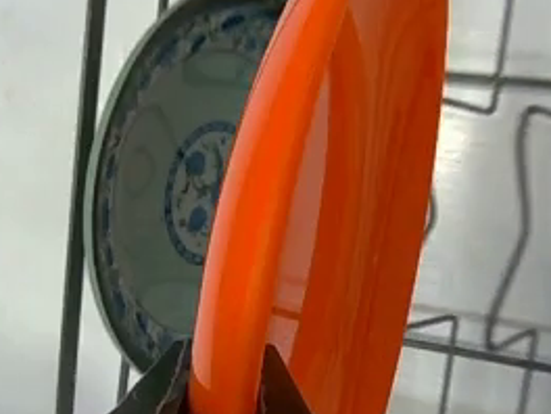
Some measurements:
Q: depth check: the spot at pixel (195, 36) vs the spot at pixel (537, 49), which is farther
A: Out of the spot at pixel (195, 36) and the spot at pixel (537, 49), the one further from the camera is the spot at pixel (537, 49).
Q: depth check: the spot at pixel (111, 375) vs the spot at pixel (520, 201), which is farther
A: Out of the spot at pixel (111, 375) and the spot at pixel (520, 201), the one further from the camera is the spot at pixel (111, 375).
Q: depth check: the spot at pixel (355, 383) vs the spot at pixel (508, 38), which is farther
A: Out of the spot at pixel (355, 383) and the spot at pixel (508, 38), the one further from the camera is the spot at pixel (508, 38).
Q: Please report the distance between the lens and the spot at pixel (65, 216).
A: The camera is separated from the spot at pixel (65, 216) by 40.8 cm.
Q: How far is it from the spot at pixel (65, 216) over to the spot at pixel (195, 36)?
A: Measured point to point, the spot at pixel (65, 216) and the spot at pixel (195, 36) are 16.8 cm apart.
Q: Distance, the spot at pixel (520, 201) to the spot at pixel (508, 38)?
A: In the real scene, the spot at pixel (520, 201) and the spot at pixel (508, 38) are separated by 6.6 cm, point to point.
